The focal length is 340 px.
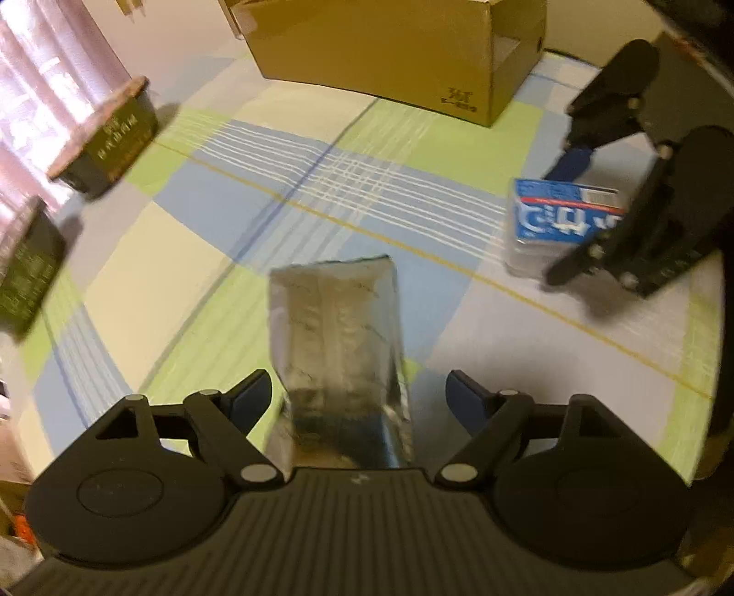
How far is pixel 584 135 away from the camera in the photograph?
16.1cm

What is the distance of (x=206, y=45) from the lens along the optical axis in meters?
0.61

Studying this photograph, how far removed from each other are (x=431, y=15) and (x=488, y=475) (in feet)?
1.00

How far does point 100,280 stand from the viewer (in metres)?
0.30

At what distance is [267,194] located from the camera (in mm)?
292

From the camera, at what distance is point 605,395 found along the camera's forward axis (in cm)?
16.1

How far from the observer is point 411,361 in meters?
0.20

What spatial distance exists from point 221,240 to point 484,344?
0.741 ft

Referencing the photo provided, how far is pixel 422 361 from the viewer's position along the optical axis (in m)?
0.20

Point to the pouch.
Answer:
(338, 330)

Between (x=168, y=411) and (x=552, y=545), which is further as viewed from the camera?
(x=168, y=411)

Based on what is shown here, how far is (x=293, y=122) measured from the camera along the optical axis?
1.107 feet

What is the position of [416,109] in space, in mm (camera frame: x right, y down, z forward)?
(58, -185, 308)

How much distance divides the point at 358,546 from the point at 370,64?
376 mm

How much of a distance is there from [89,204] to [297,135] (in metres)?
0.35

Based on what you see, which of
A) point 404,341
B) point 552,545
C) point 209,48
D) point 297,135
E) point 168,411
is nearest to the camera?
point 552,545

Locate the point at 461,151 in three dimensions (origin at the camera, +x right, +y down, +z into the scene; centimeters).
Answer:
(8.8, -12.1, 26.8)

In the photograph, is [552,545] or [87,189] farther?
[87,189]
